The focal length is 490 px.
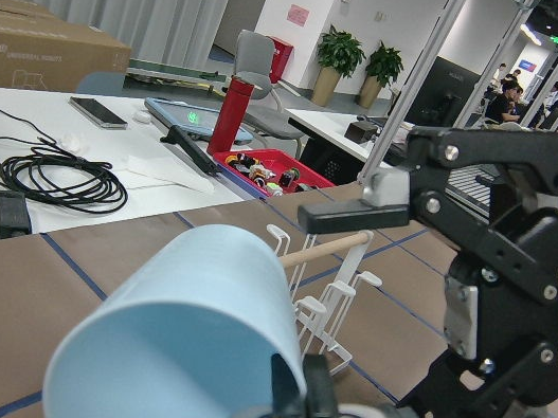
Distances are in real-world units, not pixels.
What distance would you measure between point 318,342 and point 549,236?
53.7 cm

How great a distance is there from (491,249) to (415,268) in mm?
914

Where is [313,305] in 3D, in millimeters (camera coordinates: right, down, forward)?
(34, 94, 477)

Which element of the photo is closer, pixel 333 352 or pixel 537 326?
pixel 537 326

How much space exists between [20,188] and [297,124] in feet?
5.06

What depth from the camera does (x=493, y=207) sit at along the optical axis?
0.28 metres

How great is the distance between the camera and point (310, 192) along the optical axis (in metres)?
1.20

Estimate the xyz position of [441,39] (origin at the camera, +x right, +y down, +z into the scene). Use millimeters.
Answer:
(401, -420, 1226)

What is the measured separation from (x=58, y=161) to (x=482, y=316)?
0.96m

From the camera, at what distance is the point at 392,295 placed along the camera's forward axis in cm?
90.5

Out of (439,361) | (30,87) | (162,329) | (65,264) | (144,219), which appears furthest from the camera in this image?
(30,87)

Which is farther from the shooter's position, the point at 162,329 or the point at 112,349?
the point at 162,329

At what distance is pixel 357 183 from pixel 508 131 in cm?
122.7

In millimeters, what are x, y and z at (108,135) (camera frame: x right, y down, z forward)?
(-424, -182, 1213)

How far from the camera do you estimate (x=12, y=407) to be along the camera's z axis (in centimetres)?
43.3

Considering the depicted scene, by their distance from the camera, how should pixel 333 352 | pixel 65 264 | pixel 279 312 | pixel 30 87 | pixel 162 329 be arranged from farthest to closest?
pixel 30 87 > pixel 333 352 > pixel 65 264 > pixel 162 329 > pixel 279 312

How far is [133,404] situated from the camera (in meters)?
0.16

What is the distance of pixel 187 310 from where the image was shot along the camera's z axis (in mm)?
189

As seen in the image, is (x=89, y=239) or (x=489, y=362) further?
(x=89, y=239)

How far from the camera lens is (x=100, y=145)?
114.6cm

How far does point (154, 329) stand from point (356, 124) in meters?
2.11

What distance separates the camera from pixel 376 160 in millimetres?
1366

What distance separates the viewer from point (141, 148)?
122.2cm
